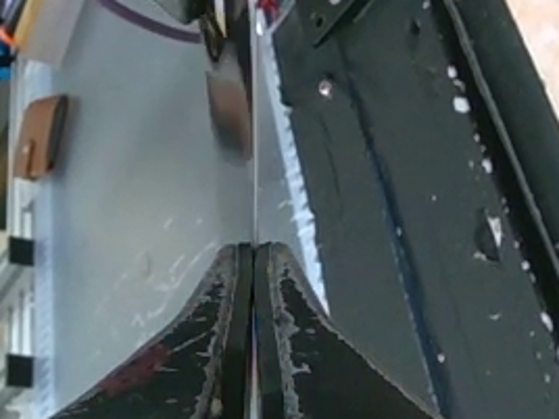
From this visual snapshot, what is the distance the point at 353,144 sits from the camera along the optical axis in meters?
0.453

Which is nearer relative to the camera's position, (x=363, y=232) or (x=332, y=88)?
(x=363, y=232)

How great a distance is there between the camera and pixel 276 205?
505mm

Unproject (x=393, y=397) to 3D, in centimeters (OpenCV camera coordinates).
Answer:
(1.1, 1.7, 8.6)

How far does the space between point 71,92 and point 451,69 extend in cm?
51.9

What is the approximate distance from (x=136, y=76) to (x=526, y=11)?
1.332 feet

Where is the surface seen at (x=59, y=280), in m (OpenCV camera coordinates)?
(-0.185, 0.059, 0.768)

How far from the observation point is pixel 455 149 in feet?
1.299

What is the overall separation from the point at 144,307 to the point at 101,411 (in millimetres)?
547

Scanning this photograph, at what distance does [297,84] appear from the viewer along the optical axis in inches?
19.85

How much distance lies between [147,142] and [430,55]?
304 millimetres

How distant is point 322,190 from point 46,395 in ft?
1.236

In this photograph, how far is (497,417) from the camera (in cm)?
35.0

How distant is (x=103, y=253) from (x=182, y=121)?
5.36 inches

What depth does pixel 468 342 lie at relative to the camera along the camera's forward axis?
1.214ft

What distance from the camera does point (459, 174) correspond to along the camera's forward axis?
39.0 centimetres

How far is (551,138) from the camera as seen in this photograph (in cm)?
35.8

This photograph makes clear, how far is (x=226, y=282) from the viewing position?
0.121 meters

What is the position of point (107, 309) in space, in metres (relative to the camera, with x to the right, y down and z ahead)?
(-0.127, 0.073, 0.673)
